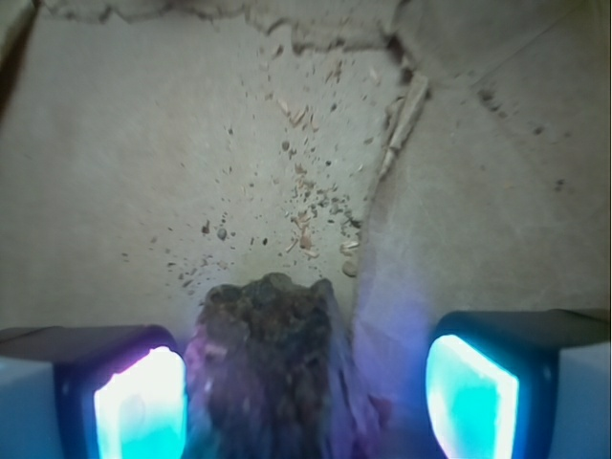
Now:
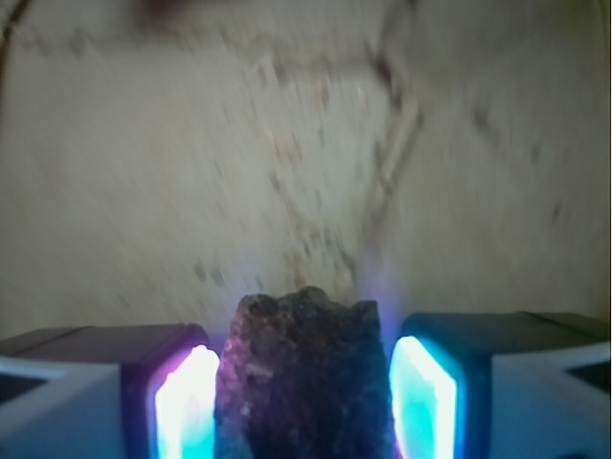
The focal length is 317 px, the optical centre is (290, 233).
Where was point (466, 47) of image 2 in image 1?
[472, 34]
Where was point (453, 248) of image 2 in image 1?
[458, 218]
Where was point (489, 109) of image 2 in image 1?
[493, 91]
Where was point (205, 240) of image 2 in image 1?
[219, 201]
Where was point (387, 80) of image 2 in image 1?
[399, 59]
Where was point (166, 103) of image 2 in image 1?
[191, 75]
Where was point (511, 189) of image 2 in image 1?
[514, 165]
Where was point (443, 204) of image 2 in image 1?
[448, 176]
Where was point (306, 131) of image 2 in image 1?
[320, 105]
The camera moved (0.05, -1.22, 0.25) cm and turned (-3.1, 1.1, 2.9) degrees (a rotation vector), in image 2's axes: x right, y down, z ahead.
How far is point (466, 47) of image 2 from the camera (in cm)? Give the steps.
In image 1: (472, 34)
Lens distortion: too large to triangulate
Depth by eye ≈ 6.8 cm
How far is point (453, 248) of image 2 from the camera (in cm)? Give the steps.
In image 1: (458, 218)
Lens distortion: small
With the camera's turn undone = (458, 218) rotated by (3.1, -1.1, -2.9) degrees = (450, 193)
Shift in y = 193 - 248 = -55 px
Pixels from centre = 193 - 233 = -40 px
Depth = (focal length * move down - pixels from centre * move ahead) / shift = (317 * (-1.22) - (-40) * 0.25) / (-55) = (-386.74 - (-10)) / (-55) = -376.74 / (-55) = 6.8 cm
